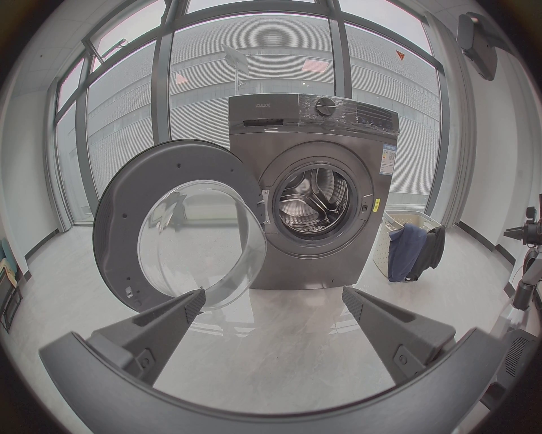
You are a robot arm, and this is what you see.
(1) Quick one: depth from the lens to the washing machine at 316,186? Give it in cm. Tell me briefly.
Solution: Estimated at 76.2 centimetres.
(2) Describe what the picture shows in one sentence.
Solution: A dark front-loading washing machine with its round door swung open stands in front of large windows, with a basket of dark clothes beside it and gripper fingers in the foreground.
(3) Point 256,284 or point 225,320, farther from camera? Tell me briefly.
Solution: The more distant is point 256,284.
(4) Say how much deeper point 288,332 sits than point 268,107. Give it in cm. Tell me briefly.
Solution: Roughly 14.6 centimetres.
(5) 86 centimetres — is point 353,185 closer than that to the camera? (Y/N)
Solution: Y.
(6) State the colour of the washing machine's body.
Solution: The washing machine's body is dark grey.
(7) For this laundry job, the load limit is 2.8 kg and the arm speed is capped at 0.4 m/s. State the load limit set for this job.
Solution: 2.8 kg
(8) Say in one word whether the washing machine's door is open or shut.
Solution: Open
